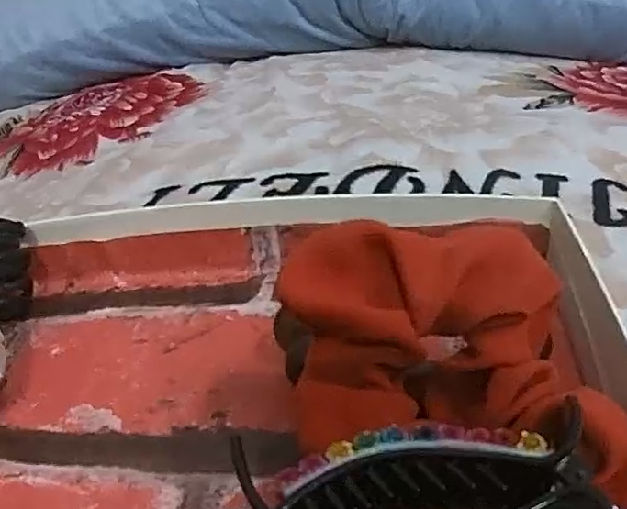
Input: Distance of the surface at 489,14 from the lens? Use inches.
Output: 21.2 in.
Input: Tell me if the surface at 49,253 is farther away than the surface at 293,2. True or false?
Output: False.
Input: Need depth of the surface at 396,233 from the camera. Use inches.
Output: 5.3 in.
Input: At what distance from the camera does the surface at 189,215 appear? Use inches.
Output: 9.4 in.
Input: Estimate how far from the lens the surface at 225,91 is. Use inches.
Output: 20.3 in.
